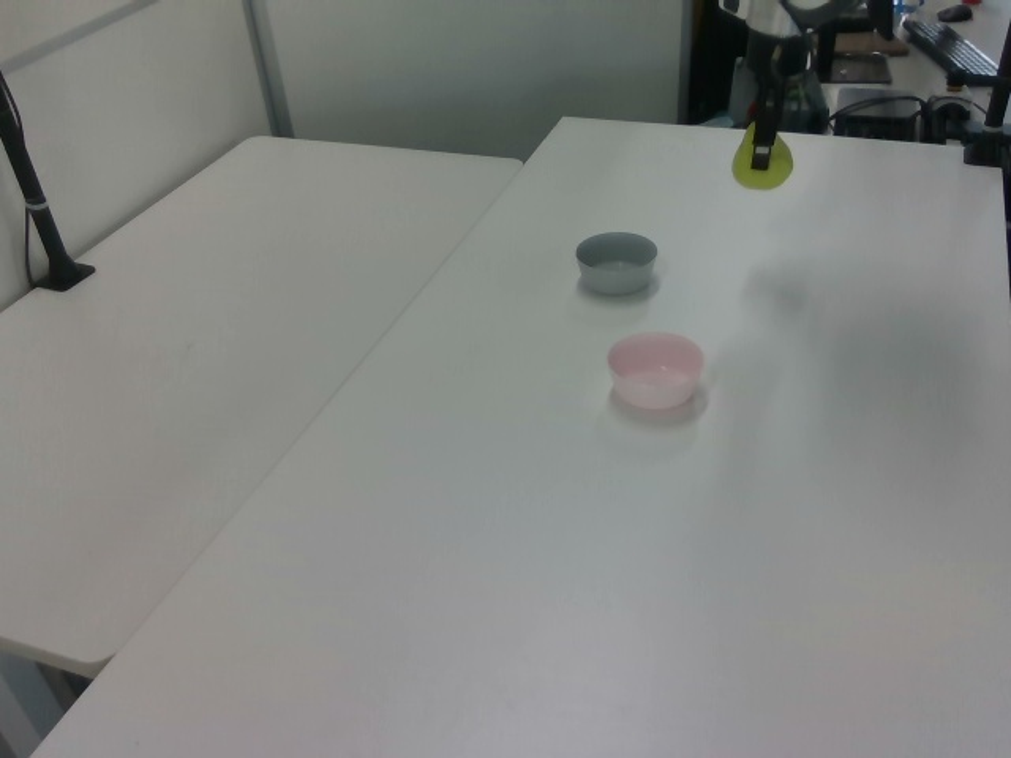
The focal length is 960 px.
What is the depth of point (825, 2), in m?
0.998
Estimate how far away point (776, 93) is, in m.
1.195
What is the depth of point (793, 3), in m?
1.017
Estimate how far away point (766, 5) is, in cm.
113.2
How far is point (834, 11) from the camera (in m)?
1.006
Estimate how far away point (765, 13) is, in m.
1.138
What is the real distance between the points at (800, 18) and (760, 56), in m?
0.141
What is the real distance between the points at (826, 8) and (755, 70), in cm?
18.9
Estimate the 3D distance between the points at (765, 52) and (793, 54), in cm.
3.4
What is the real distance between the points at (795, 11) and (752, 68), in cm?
16.8
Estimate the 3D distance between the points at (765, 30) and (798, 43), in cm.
4.6
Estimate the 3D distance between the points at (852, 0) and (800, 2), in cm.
5.2
